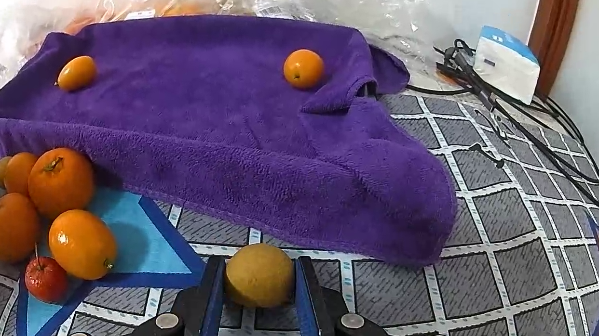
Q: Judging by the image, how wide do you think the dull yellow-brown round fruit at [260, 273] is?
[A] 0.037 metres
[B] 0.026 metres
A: B
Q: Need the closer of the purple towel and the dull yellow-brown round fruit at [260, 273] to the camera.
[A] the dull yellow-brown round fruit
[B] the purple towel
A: A
